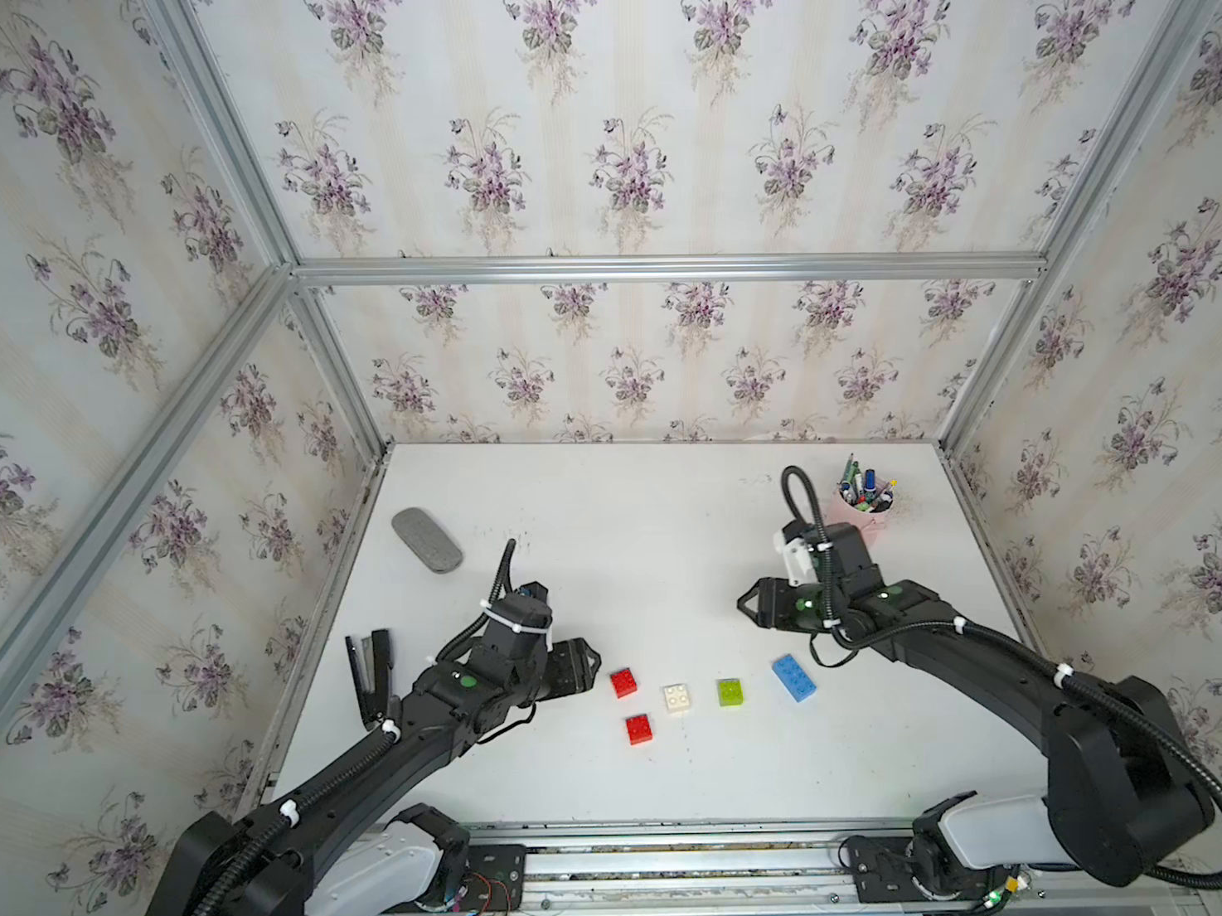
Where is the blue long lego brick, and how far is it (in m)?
(799, 684), 0.895 m
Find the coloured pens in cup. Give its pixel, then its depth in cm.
(859, 487), 102.6 cm
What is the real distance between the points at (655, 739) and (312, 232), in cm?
91.0
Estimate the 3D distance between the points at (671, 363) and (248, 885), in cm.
94.3
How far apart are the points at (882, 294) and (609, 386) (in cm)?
50.8
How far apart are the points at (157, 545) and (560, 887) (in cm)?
63.6
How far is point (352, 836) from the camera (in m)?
0.477
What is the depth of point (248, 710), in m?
0.868
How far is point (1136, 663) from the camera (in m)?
0.833
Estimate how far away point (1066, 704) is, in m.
0.459
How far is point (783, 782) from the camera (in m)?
0.817
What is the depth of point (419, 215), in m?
0.916
